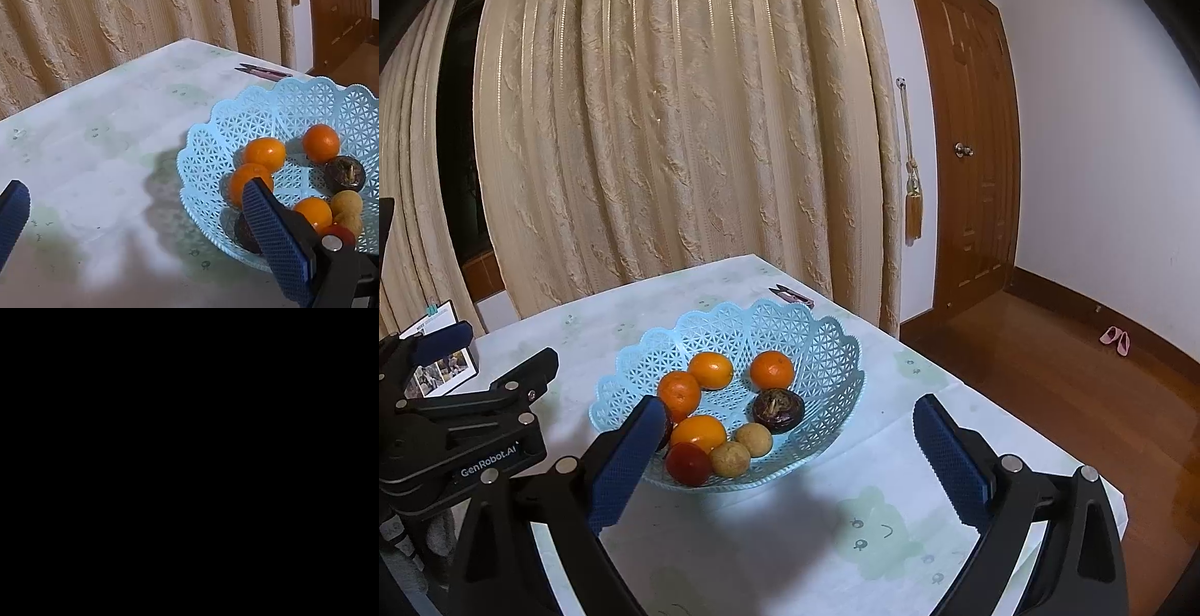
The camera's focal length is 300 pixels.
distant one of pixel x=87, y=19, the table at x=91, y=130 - pixel x=87, y=19
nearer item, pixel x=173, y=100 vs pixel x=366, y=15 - pixel x=173, y=100
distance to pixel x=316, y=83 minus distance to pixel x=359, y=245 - 0.097 m
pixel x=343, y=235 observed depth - 0.174 m
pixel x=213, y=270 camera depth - 0.222 m
